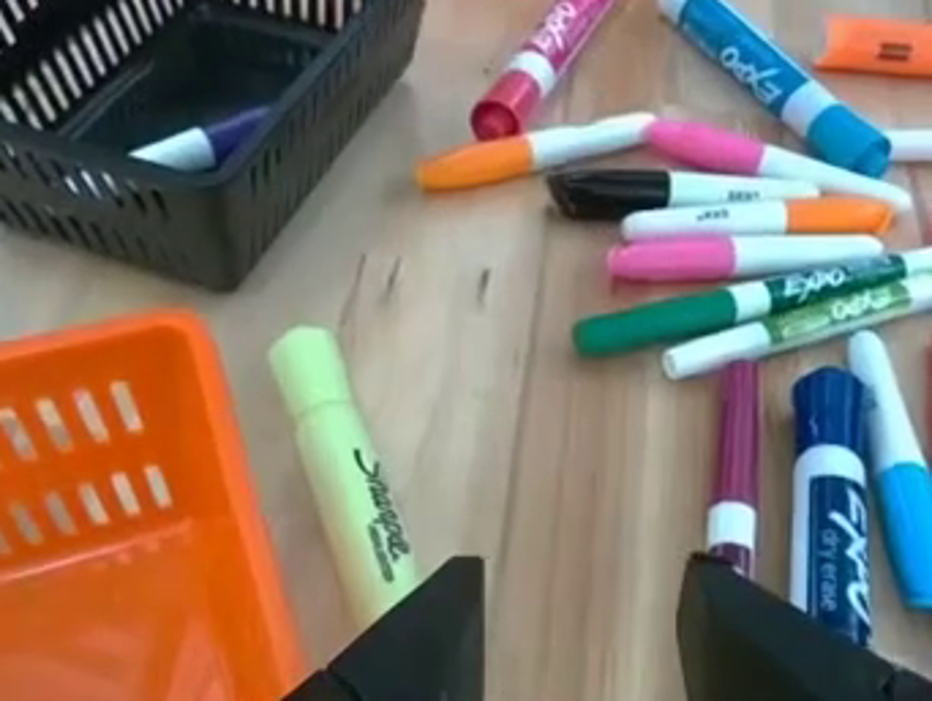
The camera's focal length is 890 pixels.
<question>Is the yellow-green highlighter leftward or rightward of the gripper?</question>
<answer>left</answer>
<question>What forward advance puts the fingertips level with the yellow-green highlighter? No need to be exact. Don't use digits.</question>
<answer>three inches</answer>
